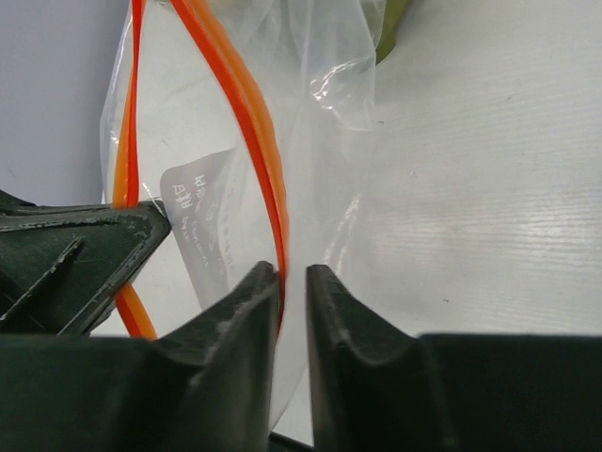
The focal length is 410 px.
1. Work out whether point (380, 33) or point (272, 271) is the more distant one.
point (380, 33)
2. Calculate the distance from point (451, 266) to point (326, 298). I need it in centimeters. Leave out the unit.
23.8
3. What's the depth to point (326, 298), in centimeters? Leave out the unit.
11.0
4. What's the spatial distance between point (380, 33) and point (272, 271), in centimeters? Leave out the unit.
30.7
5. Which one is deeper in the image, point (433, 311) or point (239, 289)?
point (433, 311)
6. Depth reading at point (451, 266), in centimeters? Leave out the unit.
32.0
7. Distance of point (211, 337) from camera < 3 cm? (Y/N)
N
